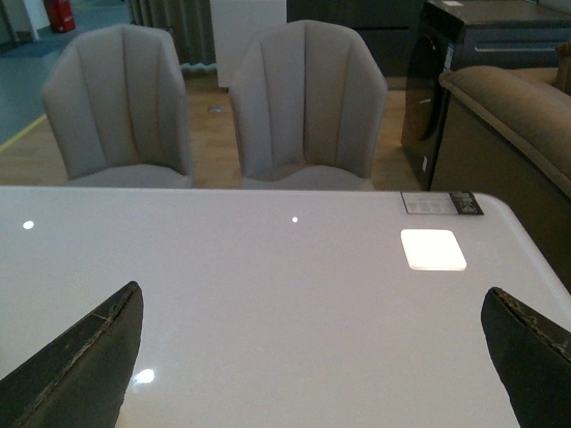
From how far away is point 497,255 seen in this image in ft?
2.199

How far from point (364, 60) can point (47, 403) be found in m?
1.249

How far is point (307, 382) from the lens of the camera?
0.479 m

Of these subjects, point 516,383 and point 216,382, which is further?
point 216,382

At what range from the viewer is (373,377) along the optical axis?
0.485 metres

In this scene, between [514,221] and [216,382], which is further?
[514,221]

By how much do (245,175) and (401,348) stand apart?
1.013 m

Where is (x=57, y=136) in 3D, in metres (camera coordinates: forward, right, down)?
(1.309, -0.737, -0.251)

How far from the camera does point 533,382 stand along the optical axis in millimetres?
84

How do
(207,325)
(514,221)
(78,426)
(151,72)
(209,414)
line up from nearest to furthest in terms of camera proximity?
1. (78,426)
2. (209,414)
3. (207,325)
4. (514,221)
5. (151,72)

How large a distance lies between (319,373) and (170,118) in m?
1.054

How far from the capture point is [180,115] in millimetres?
1313

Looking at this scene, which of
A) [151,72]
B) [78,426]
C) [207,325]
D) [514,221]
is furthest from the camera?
[151,72]

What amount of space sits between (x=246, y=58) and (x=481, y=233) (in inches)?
32.90

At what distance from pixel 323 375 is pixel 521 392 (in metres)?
0.428

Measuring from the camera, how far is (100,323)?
0.082 metres

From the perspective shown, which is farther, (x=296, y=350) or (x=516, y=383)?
(x=296, y=350)

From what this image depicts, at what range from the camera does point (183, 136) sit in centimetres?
136.3

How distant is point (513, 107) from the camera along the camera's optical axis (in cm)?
135.1

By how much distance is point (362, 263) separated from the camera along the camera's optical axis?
0.650m

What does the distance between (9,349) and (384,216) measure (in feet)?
1.986

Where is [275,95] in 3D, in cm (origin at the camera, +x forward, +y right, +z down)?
(130.3, -3.3, -37.5)

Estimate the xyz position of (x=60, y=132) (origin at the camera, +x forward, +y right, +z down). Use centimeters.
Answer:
(130.3, -72.3, -26.3)
